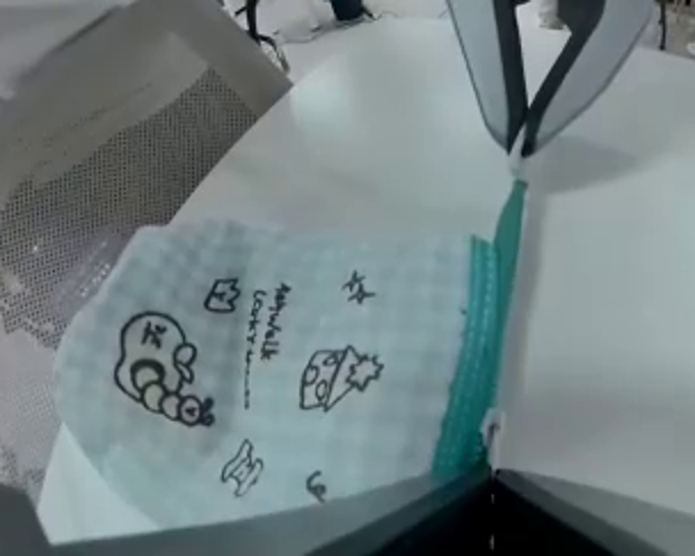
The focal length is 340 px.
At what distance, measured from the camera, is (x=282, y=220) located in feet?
0.710

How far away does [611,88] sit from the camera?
7.07 inches

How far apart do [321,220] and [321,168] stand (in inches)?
1.82

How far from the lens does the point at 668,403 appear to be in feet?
0.277

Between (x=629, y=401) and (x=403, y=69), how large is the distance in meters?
0.287

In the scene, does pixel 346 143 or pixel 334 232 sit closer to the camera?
pixel 334 232

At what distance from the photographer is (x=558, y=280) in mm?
129

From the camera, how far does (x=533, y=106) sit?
126 mm

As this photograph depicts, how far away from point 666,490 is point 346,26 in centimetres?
281.3

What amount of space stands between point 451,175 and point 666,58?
237mm

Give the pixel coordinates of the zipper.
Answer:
[474,330]

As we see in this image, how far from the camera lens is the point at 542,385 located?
112mm

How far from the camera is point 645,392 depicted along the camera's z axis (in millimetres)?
91

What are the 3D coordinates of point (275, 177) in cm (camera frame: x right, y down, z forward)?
(-5.0, -6.6, 24.2)

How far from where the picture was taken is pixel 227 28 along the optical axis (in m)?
0.283

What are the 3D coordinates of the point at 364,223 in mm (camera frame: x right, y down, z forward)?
(8, -29, 189)

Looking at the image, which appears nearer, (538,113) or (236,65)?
(538,113)

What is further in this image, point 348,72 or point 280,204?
point 348,72
